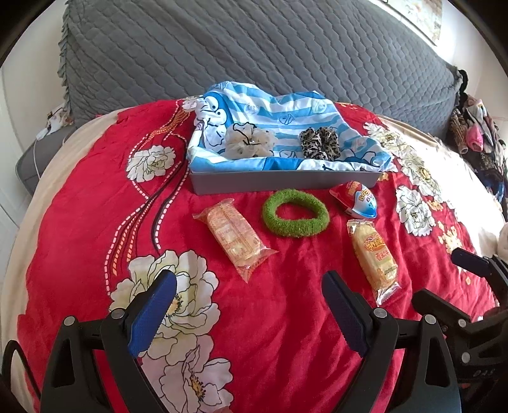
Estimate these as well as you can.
1. Which direction, right or left, gets the green scrunchie over to the grey quilted pillow seen at <186, 60>?
left
2. Which way across the photo must the shallow grey tray seen at <216, 182> be dragged so that it reaches the green scrunchie? Answer right or left.
right
3. Would the robot find the green scrunchie too wide for its fingers, which open to 5.3 centimeters?
yes
